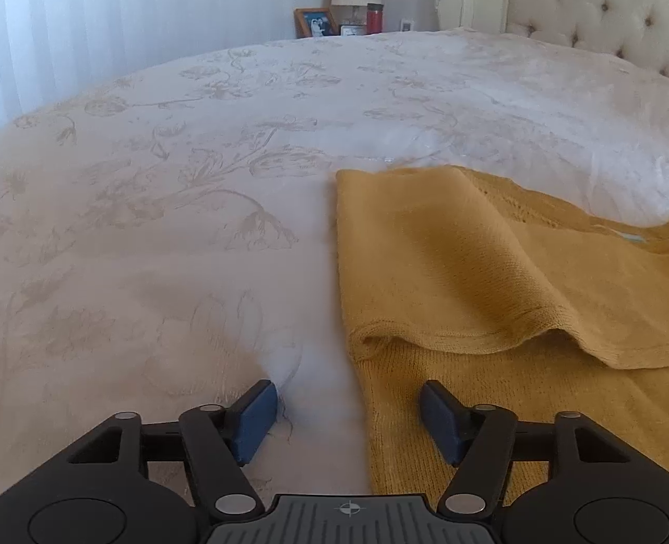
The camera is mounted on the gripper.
When the surface at [286, 292] and the surface at [178, 70] are compared by camera distance, the farther is the surface at [178, 70].
Comparing the surface at [441, 402] and the surface at [656, 314], the more distant object is the surface at [656, 314].
Looking through the camera, the surface at [643, 351] is about fourteen centimetres away.
In camera coordinates, the surface at [293, 225] has a depth of twenty-two centimetres.
From the viewpoint of this photo, the surface at [330, 274] is eighteen centimetres away.
Going straight from the surface at [441, 402] to the surface at [293, 225] covers fourteen centimetres.
distance from the surface at [656, 314] to the surface at [330, 274] is roughly nineteen centimetres
